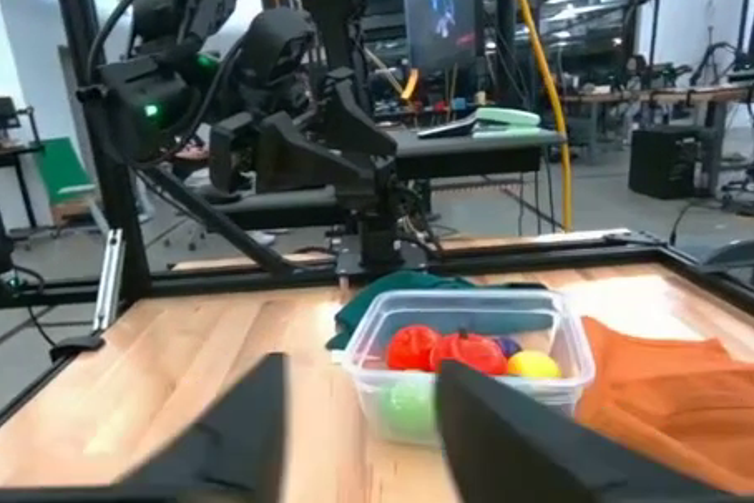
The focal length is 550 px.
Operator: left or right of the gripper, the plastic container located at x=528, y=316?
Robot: right
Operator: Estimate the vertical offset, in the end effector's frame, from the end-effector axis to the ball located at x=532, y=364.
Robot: 14.3 centimetres down
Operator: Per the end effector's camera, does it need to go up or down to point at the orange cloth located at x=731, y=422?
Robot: down
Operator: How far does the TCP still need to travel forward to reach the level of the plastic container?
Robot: 34.8 centimetres
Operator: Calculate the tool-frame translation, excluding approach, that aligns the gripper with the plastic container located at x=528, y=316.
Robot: 18.8 centimetres right, then 13.6 centimetres down
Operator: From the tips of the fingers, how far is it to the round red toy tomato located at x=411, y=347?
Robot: 36.4 centimetres
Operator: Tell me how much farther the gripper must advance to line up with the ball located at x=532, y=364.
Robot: 27.2 centimetres
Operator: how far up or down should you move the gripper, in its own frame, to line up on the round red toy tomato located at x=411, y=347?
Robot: 15.4 centimetres down
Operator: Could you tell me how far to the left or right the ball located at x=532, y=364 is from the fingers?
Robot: 16.2 centimetres right
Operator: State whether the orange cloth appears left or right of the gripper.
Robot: right
